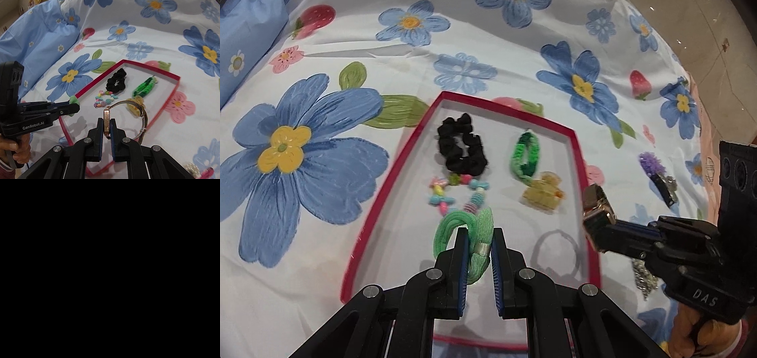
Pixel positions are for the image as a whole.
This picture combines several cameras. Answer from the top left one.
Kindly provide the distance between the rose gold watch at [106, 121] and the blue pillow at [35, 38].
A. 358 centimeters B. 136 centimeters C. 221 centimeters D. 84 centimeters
D. 84 centimeters
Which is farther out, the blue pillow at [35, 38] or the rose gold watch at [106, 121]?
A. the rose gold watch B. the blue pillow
B. the blue pillow
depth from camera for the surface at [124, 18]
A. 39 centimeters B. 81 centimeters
A. 39 centimeters
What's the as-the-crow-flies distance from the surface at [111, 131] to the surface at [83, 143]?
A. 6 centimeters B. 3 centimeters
B. 3 centimeters
